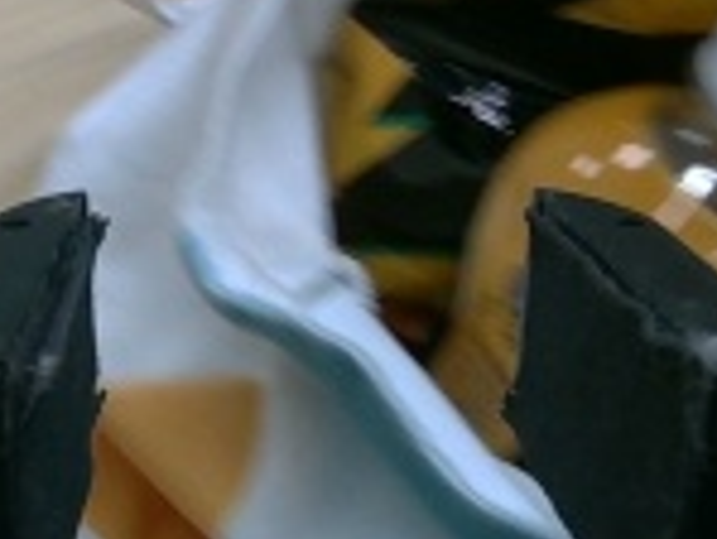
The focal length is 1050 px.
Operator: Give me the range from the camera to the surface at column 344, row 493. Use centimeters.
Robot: 17.8 centimeters
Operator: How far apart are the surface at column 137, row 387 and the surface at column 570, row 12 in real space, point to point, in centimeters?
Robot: 10.8 centimeters
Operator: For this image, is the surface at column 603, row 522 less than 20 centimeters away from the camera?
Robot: yep
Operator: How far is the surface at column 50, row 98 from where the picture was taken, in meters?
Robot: 0.319 meters
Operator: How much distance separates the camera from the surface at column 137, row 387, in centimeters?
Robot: 19.8 centimeters
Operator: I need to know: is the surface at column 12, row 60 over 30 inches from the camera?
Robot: nope
